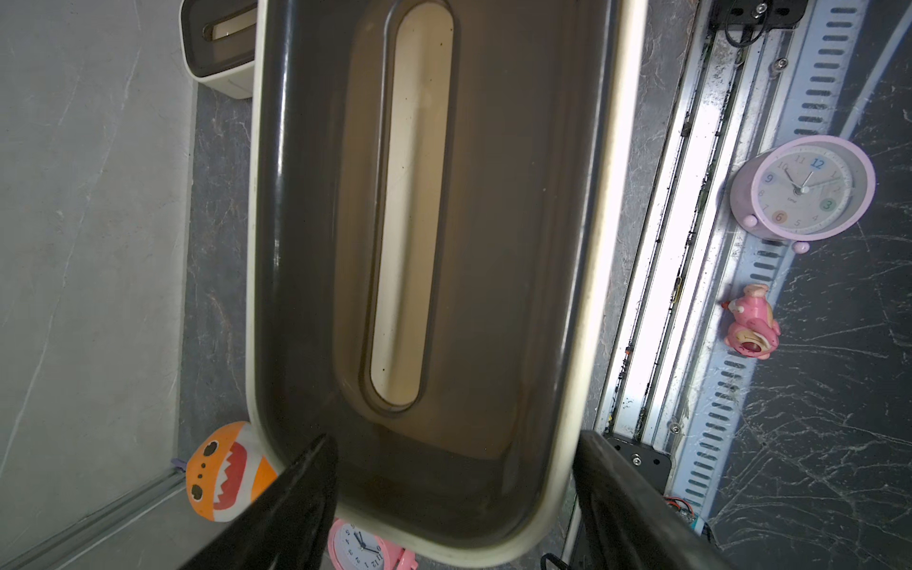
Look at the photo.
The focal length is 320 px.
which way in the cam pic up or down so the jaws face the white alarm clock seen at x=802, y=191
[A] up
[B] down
[A]
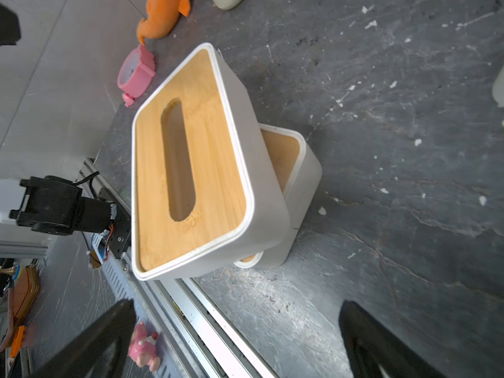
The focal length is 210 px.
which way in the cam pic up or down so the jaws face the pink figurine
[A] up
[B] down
[B]
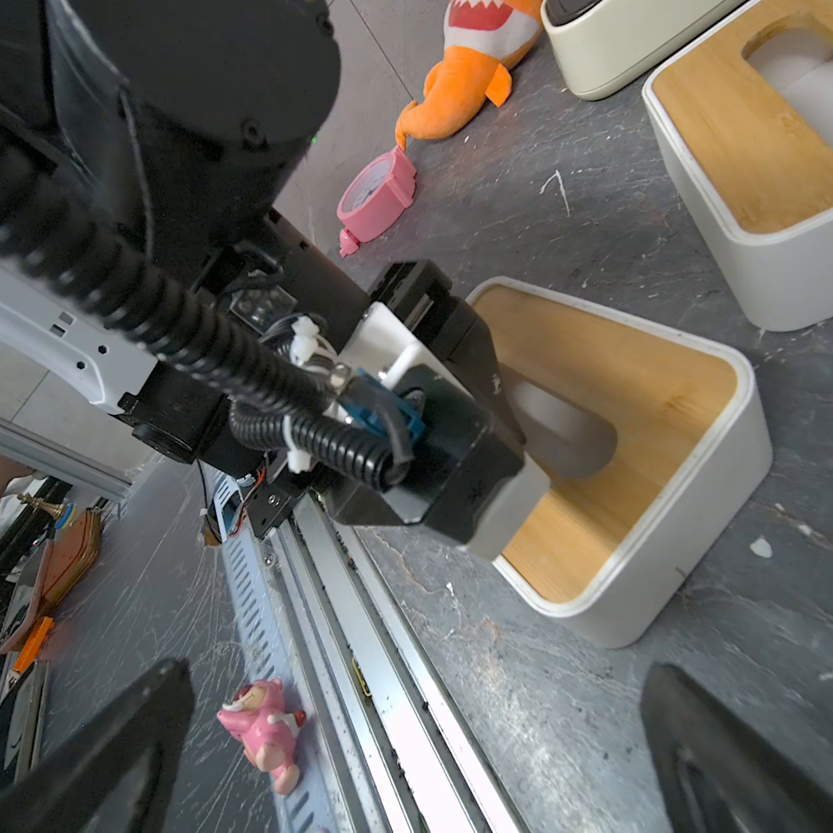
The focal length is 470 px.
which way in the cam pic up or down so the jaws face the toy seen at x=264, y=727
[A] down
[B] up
[A]
